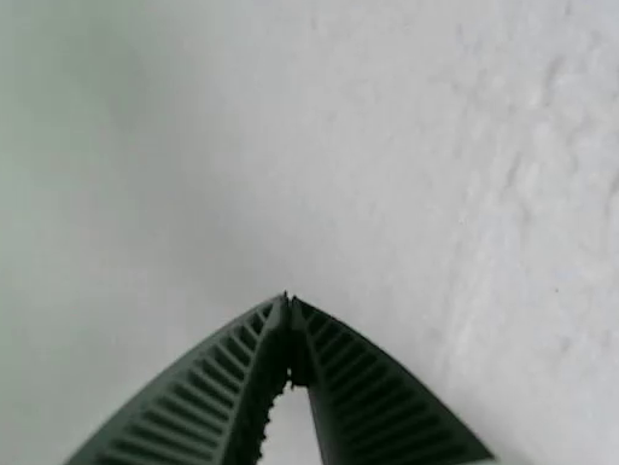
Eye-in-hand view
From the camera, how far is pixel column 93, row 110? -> Pixel column 93, row 110 appears at a camera distance of 29.4 centimeters.
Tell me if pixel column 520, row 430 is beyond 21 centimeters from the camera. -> Yes.
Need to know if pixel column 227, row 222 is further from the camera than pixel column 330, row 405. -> Yes.
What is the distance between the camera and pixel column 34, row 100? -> Pixel column 34, row 100 lies at roughly 30.0 centimeters from the camera.
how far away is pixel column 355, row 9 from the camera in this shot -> The estimated depth of pixel column 355, row 9 from the camera is 25.8 centimeters.
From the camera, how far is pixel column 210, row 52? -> Judging by eye, pixel column 210, row 52 is 27.6 centimeters from the camera.
